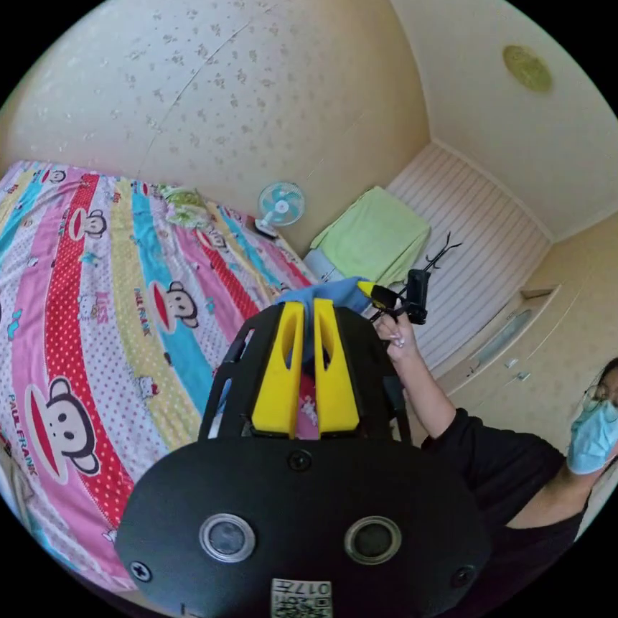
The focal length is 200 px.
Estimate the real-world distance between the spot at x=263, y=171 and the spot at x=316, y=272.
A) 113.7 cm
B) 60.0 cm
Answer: A) 113.7 cm
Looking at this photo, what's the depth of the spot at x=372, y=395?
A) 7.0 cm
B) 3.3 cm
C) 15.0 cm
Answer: A) 7.0 cm
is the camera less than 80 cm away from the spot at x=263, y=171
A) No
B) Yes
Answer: A) No
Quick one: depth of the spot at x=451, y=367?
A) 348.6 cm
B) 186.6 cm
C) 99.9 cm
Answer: B) 186.6 cm
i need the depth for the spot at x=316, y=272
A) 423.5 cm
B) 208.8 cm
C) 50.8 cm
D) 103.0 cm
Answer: B) 208.8 cm
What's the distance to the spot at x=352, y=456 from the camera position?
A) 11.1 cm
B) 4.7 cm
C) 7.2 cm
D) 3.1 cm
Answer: B) 4.7 cm
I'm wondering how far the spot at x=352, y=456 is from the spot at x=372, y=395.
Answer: 2.7 cm
